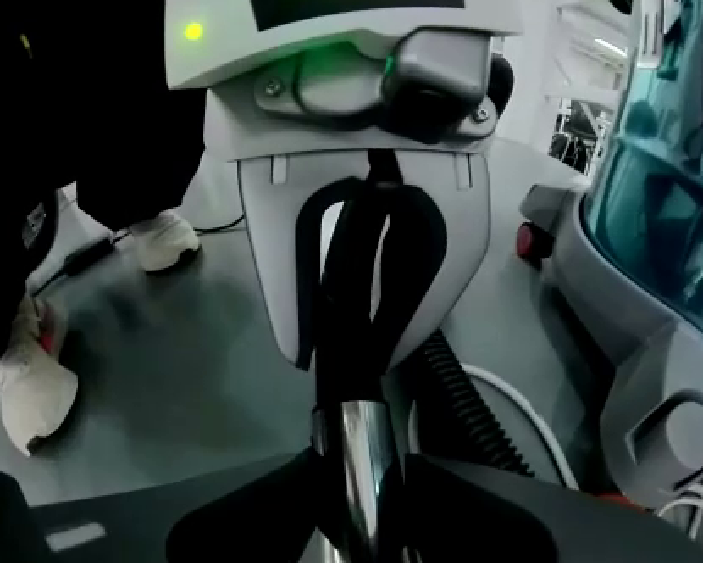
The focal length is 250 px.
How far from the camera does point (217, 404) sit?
172 mm

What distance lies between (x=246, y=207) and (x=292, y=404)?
139 millimetres

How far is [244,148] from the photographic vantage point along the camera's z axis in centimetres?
8.4

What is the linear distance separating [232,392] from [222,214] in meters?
0.40

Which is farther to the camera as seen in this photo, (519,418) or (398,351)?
(519,418)

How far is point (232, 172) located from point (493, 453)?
88.8 centimetres

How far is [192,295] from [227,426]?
0.18 m

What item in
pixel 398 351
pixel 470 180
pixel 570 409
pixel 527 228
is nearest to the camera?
pixel 470 180

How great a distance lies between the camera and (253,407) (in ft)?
0.55

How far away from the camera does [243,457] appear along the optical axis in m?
0.14

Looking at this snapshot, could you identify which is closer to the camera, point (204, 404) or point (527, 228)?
point (204, 404)

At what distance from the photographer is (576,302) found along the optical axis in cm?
15.0

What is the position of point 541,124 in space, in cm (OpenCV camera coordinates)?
(89.6, -80.1, 100.2)

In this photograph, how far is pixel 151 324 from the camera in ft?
0.82

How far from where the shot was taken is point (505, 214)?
0.40 metres

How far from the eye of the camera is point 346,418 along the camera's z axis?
0.319 ft

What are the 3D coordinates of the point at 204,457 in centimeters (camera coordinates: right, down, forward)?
(-10.5, 11.7, 13.9)
